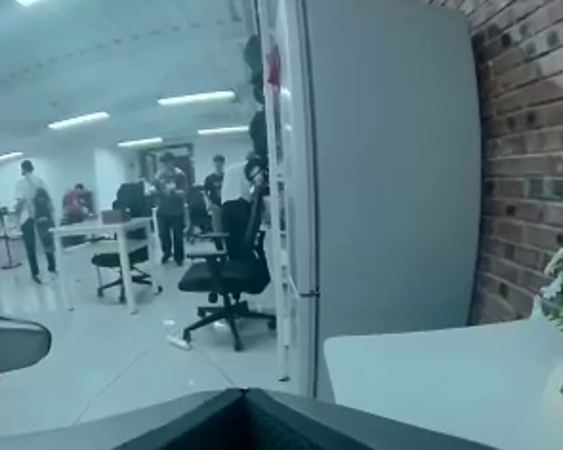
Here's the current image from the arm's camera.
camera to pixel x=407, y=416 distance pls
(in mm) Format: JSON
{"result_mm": 255}
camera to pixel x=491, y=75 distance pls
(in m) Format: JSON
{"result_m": 0.728}
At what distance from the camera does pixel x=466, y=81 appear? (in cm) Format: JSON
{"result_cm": 71.8}
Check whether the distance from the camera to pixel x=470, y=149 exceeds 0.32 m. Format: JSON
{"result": true}
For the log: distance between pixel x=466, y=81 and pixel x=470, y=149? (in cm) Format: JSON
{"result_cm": 19.8}
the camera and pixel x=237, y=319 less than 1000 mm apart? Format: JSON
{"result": false}
